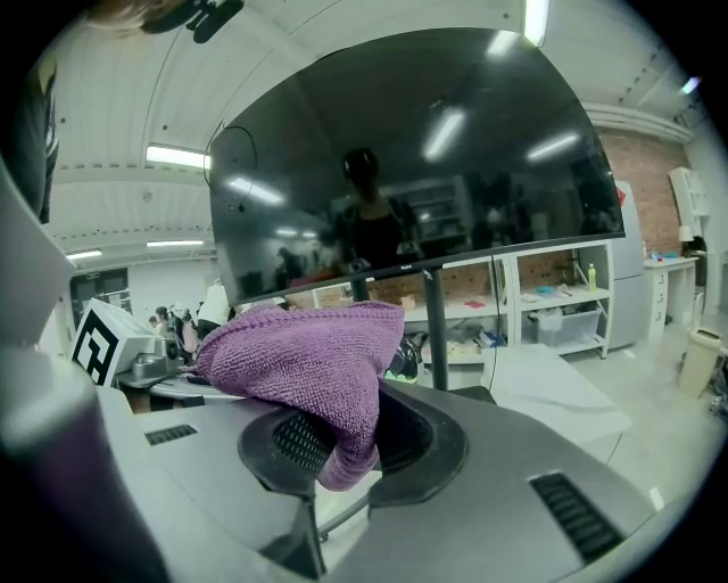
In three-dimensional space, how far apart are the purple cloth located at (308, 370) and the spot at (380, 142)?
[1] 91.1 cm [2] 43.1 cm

2

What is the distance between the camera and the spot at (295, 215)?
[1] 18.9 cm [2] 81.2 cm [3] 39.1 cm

3

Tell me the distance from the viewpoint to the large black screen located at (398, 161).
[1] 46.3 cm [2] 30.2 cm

2

